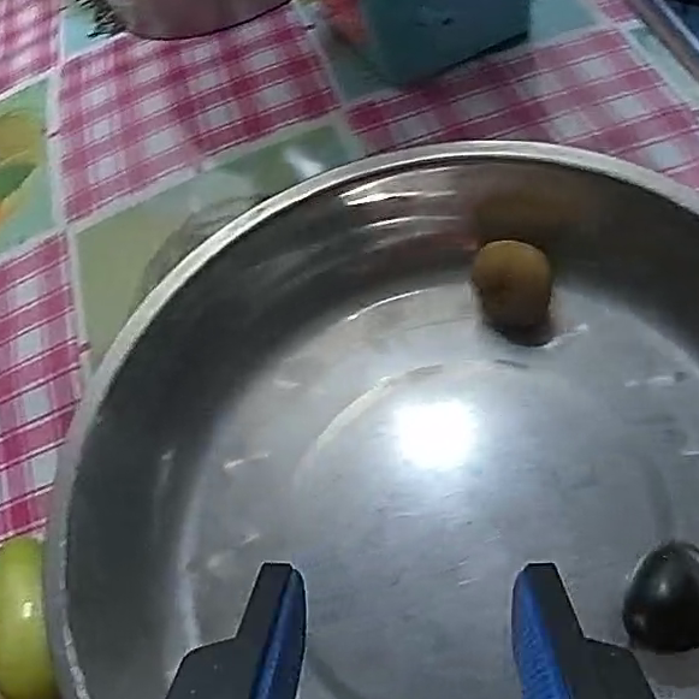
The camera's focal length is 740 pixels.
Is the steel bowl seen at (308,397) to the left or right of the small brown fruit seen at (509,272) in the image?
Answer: Left.
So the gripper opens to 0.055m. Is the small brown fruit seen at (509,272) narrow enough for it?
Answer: Yes.
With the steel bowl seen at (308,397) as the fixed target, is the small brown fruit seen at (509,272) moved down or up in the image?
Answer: Down.
